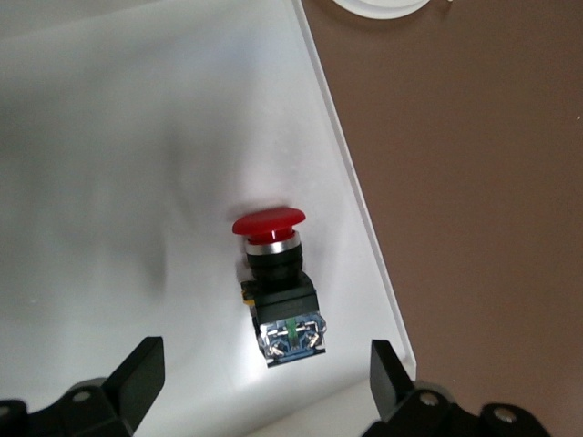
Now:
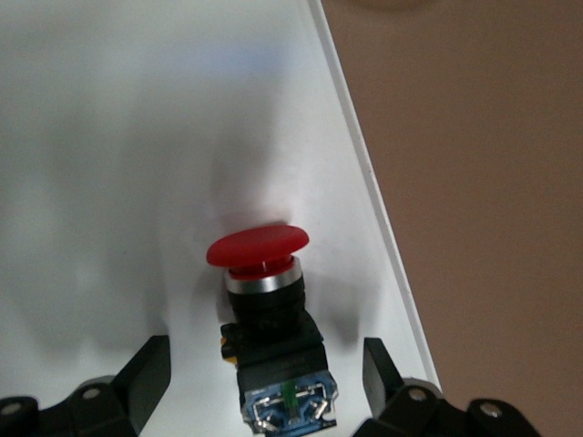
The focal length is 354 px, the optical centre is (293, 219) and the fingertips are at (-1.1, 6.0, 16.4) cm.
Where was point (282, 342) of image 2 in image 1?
[286, 290]
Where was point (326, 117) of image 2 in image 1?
[318, 128]
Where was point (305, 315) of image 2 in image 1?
[303, 273]
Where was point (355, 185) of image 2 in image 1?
[340, 178]
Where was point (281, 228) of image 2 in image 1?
[285, 210]
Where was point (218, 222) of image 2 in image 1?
[237, 205]
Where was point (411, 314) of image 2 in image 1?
[384, 278]
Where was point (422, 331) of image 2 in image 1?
[392, 290]
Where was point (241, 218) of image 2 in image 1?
[255, 202]
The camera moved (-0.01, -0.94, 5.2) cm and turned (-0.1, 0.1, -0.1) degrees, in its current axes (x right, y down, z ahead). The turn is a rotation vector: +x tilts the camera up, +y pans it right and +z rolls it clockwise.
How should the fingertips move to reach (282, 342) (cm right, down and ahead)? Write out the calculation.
In image 1: (286, 290)
Lens distortion: small
With the camera's turn undone = (286, 290) rotated by (0.1, -0.1, 0.1) degrees = (285, 289)
Shift in y = 289 − 342 = -53 px
Pixels from centre = 289 − 219 = 70 px
Depth = (focal length × move down − pixels from centre × move ahead) ÷ shift = (354 × (-0.94) − 70 × 5.2) ÷ (-53) = (-332.76 − 364) ÷ (-53) = -696.76 ÷ (-53) = 13.1 cm
Right of the camera = (x − centre x) × depth ÷ focal length = (282 − 293) × 13.1 ÷ 354 = -0.4 cm
Down from the camera = (y − centre y) × depth ÷ focal length = (342 − 219) × 13.1 ÷ 354 = 4.6 cm
Offset = (right, down, depth) − fingertips = (-0.4, 4.6, 13.1) − (-1.1, 6.0, 16.4) = (0.7, -1.4, -3.3) cm
Between the fingers? maybe
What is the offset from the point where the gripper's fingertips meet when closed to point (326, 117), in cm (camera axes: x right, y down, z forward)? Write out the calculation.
In image 1: (318, 128)
Lens distortion: small
With the camera's turn undone = (318, 128) rotated by (0.1, -0.1, 0.1) degrees = (318, 127)
Shift in y = 127 − 117 = 10 px
Pixels from centre = 127 − 219 = -92 px
Depth = (focal length × move down − pixels from centre × move ahead) ÷ shift = (354 × (-0.94) − (-92) × 5.2) ÷ 10 = (-332.76 − (-478.4)) ÷ 10 = 145.64 ÷ 10 = 14.6 cm
Right of the camera = (x − centre x) × depth ÷ focal length = (326 − 293) × 14.6 ÷ 354 = 1.4 cm
Down from the camera = (y − centre y) × depth ÷ focal length = (117 − 219) × 14.6 ÷ 354 = -4.2 cm
Offset = (right, down, depth) − fingertips = (1.4, -4.2, 14.6) − (-1.1, 6.0, 16.4) = (2.5, -10.2, -1.8) cm
Between the fingers? no
